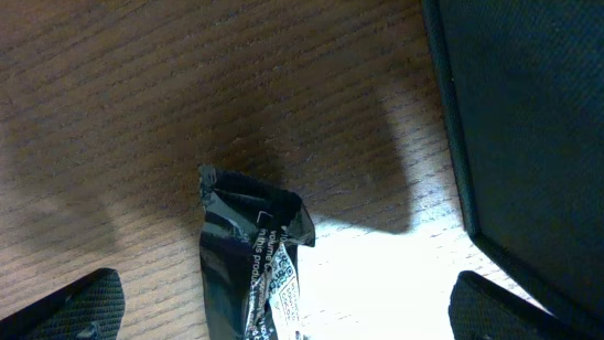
For the fingers to point straight at the Oreo packet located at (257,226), how much horizontal and vertical travel is needed? Give it in centimeters. 0.5 cm to the left and 2.2 cm up
